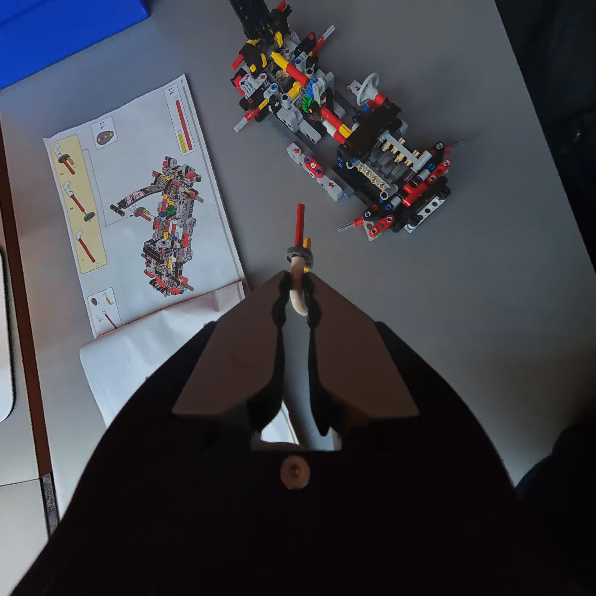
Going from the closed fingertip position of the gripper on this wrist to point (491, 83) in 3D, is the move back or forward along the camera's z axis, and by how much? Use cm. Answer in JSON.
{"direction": "forward", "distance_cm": 7.9}

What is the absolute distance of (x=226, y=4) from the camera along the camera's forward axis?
0.281 metres

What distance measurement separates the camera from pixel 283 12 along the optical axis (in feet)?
0.688

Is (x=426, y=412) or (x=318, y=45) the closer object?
(x=426, y=412)

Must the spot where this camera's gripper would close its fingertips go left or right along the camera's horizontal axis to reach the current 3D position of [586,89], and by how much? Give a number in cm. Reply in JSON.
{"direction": "right", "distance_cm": 24.5}

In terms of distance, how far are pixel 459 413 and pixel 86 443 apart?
1.255 feet

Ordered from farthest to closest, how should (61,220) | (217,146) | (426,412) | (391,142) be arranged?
(61,220) > (217,146) > (391,142) > (426,412)

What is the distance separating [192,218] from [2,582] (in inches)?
18.92

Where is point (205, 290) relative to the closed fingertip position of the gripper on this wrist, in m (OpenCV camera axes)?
(-0.098, 0.007, 0.114)

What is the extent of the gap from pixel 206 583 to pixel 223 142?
327 millimetres

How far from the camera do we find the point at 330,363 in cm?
7.8

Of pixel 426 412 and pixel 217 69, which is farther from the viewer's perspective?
pixel 217 69

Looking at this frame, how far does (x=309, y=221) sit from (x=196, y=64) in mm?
230

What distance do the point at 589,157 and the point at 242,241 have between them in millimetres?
329

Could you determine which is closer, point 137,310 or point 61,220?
point 137,310

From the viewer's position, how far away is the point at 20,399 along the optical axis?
303 mm

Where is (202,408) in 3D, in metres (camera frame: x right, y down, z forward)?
(-0.025, 0.029, 0.065)

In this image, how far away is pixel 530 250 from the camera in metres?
0.219

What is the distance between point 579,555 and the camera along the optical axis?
0.181 metres

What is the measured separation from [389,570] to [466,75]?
0.350 meters

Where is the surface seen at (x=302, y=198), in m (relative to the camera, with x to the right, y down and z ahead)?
(0.005, -0.102, 0.257)

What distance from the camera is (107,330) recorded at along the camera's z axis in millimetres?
282

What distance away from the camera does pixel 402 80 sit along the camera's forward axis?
9.65 inches

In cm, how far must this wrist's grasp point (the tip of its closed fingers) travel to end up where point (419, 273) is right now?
14.1

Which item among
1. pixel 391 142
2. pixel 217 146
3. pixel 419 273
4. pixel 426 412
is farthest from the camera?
pixel 217 146

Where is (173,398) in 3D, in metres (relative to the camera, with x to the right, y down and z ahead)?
(-0.034, 0.027, 0.068)

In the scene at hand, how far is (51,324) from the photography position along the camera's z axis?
301mm
